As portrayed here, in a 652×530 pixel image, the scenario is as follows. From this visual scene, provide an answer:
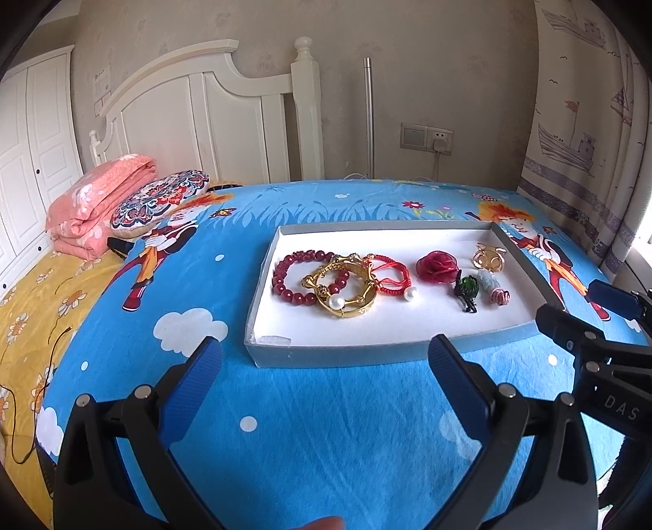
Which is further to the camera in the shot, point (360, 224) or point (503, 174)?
point (503, 174)

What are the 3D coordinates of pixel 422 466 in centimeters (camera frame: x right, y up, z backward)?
(6.2, -12.6, -11.4)

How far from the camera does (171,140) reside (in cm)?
85.4

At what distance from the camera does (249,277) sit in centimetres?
27.3

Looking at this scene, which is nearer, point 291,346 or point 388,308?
point 291,346

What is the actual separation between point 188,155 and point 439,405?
1149 millimetres

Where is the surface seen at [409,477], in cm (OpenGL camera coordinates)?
(5.3, -13.0, -11.0)

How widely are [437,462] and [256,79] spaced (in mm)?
979

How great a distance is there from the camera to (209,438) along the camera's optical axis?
0.134 meters

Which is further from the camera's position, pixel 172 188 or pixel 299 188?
pixel 172 188

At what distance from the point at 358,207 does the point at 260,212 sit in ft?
0.537

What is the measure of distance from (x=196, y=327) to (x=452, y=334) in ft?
0.775

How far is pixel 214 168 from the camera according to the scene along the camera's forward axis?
897 millimetres

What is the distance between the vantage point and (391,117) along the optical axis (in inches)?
26.97

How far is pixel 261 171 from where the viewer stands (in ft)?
2.835

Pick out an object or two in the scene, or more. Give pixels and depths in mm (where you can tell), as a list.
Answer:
- wardrobe (36,135)
- pink knot (494,292): 209 mm
- shallow grey tray (326,354): 166 mm
- blue cartoon bedsheet (326,427): 144 mm
- gold bangle (350,304)
- green pendant (467,289): 221 mm

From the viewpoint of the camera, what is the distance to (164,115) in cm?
78.0

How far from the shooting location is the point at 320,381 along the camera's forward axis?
173mm
